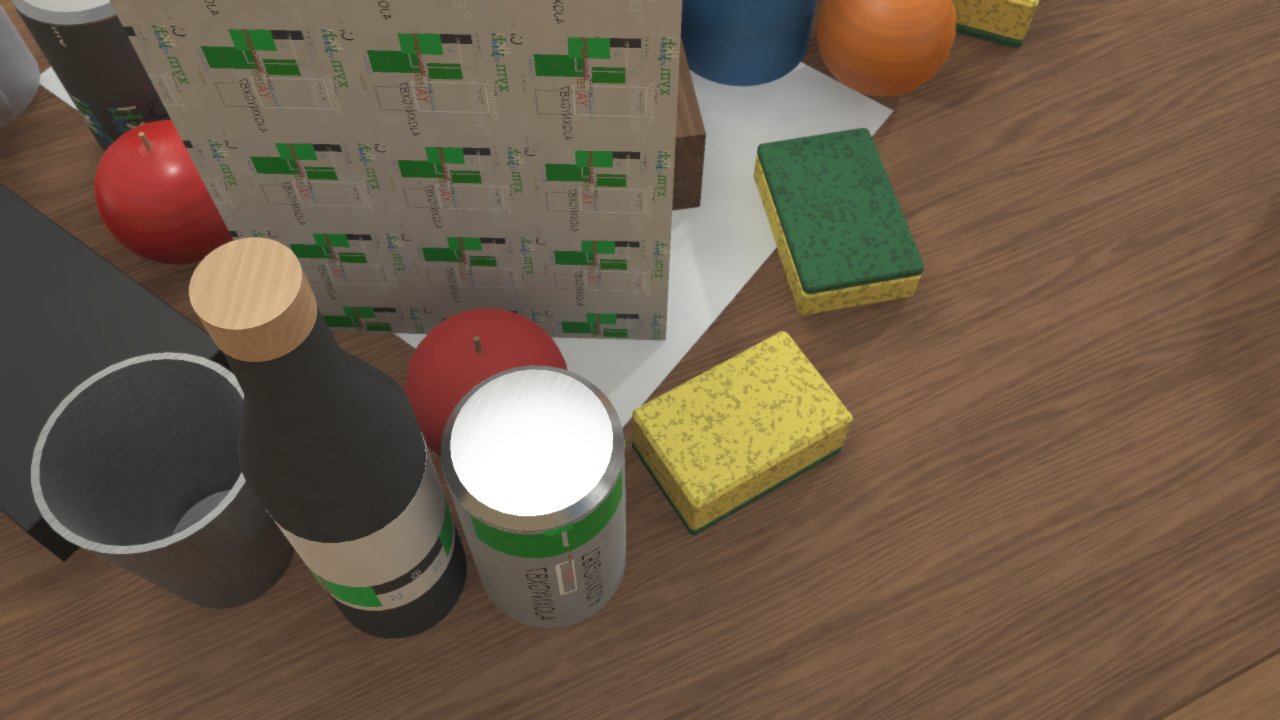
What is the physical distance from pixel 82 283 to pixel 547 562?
28.3 centimetres

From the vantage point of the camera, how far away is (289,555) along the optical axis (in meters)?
0.500

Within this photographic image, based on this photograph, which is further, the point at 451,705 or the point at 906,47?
the point at 906,47

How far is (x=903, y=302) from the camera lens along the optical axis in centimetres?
57.6

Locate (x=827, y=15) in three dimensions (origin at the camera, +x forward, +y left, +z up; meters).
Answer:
(0.610, -0.102, 0.187)

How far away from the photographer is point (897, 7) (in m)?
0.588

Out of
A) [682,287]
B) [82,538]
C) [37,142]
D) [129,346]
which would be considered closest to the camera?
[82,538]

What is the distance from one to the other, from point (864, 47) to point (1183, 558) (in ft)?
0.982

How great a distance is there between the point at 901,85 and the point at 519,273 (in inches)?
9.75

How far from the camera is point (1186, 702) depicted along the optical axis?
1.561 feet

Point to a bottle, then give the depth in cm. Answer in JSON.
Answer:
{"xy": [331, 446], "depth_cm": 35.0}

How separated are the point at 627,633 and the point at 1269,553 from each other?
0.963 ft

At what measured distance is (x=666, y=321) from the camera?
1.790ft

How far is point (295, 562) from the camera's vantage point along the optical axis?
50.4 cm

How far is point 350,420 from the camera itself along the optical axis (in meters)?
0.351

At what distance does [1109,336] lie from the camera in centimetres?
56.6

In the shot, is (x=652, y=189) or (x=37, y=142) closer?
(x=652, y=189)

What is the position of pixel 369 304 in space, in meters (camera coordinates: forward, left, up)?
(0.540, 0.130, 0.027)
